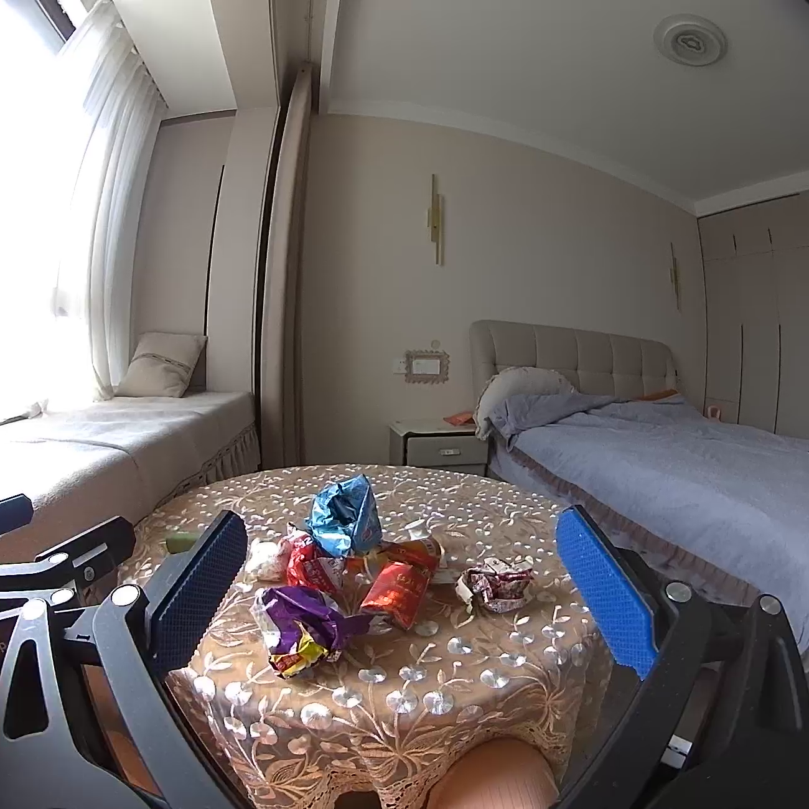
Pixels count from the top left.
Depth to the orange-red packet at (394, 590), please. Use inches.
13.5
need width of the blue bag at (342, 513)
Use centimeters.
7.9
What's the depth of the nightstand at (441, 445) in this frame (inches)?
76.6
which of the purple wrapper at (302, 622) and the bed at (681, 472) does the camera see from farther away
bed
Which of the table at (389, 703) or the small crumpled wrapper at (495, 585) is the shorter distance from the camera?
table
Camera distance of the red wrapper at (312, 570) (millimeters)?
362
